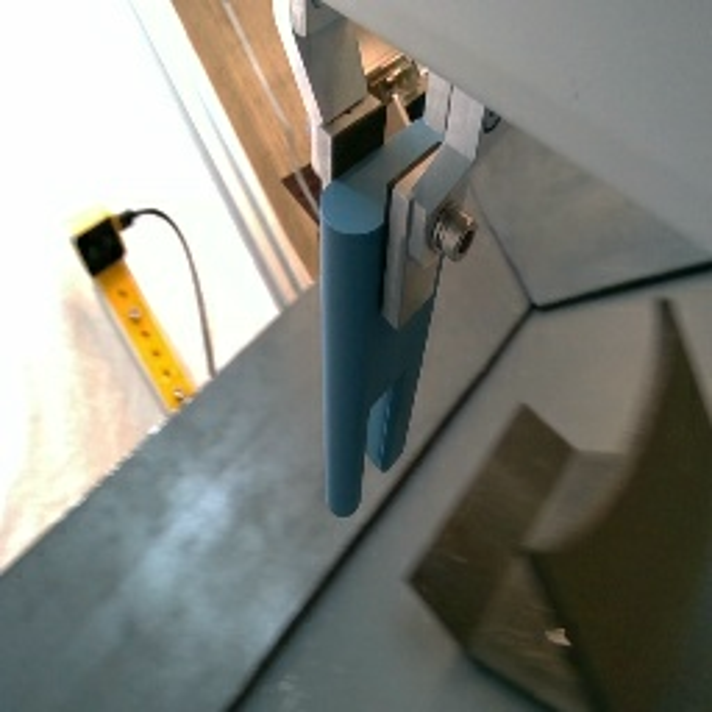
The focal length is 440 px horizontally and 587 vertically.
Query: More than 9cm between the camera and point (565, 591)? Format: JSON
Result: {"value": true}
Query: Give the depth of point (415, 151) relative to the camera. (in cm) Format: JSON
Result: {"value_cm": 12.6}
Query: camera distance: point (132, 226) less than point (246, 602)? Format: JSON
Result: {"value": false}
